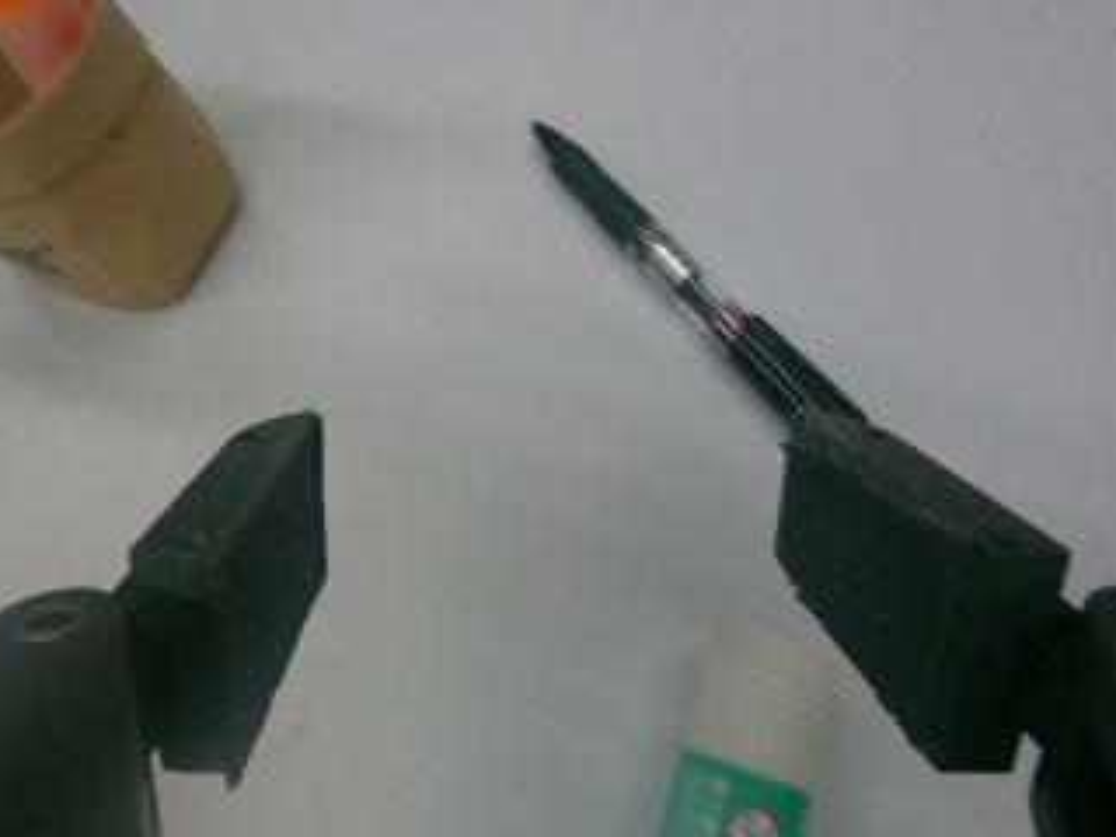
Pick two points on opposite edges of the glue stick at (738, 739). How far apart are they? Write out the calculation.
Real size ≈ 2.5 cm
Opposite edges: (687, 726), (822, 760)
Apparent size = √((822 - 687)² + (760 - 726)²) = 139 px
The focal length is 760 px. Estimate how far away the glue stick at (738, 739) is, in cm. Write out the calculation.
Distance from the camera = focal length × real size / apparent size = 760 × 2.5 / 139 = 13.7 cm
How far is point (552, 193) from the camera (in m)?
0.23
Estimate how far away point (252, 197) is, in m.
0.25
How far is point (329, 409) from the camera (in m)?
0.21
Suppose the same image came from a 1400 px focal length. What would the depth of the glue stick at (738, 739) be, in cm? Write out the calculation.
Distance from the camera = focal length × real size / apparent size = 1400 × 2.5 / 139 = 25.2 cm
